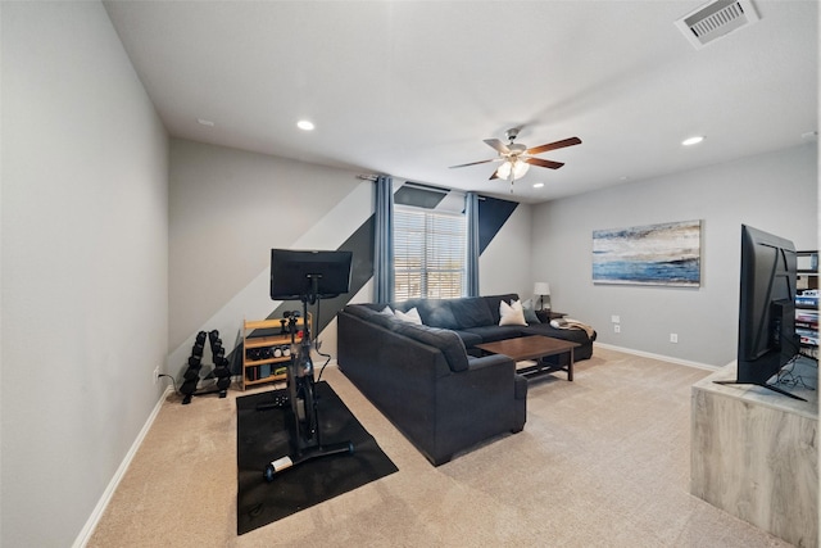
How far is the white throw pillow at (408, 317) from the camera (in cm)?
396.9
